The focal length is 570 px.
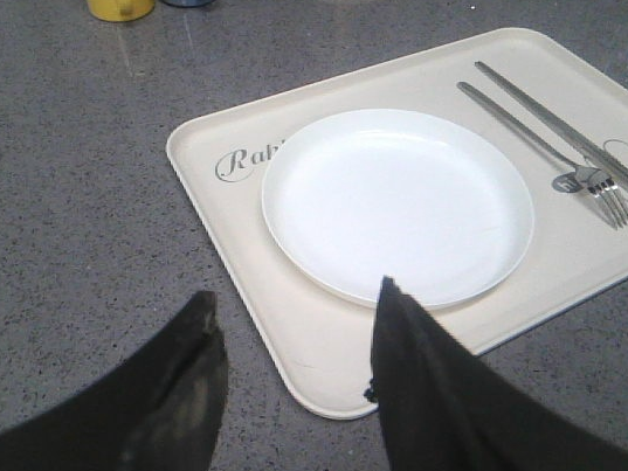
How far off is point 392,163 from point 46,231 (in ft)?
0.824

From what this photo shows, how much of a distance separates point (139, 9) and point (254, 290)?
1.167ft

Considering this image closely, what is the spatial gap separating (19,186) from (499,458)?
0.422 meters

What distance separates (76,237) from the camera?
385 millimetres

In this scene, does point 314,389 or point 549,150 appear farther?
point 549,150

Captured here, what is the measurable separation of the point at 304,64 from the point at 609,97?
269 mm

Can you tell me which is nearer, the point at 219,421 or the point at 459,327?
the point at 219,421

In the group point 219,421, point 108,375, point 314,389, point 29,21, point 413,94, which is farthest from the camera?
point 29,21

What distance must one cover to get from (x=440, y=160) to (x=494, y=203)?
0.182ft

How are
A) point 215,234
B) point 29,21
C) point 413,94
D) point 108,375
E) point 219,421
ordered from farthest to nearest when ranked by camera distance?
1. point 29,21
2. point 413,94
3. point 215,234
4. point 219,421
5. point 108,375

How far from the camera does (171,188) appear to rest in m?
0.416

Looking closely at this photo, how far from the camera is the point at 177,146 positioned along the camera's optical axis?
0.435 m

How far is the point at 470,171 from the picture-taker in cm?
43.1

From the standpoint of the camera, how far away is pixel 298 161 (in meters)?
0.426

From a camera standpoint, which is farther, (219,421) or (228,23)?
(228,23)

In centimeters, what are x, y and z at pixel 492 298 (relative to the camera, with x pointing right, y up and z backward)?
(11.1, -3.9, -36.3)

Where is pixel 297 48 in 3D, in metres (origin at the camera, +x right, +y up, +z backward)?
(-0.016, 0.179, -0.541)

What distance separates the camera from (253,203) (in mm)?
406

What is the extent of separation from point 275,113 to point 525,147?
0.664 ft

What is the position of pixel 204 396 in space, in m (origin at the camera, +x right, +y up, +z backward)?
(-0.019, -0.027, -0.100)

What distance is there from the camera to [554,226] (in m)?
0.402

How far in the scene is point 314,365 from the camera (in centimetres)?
32.9

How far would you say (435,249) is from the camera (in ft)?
1.257
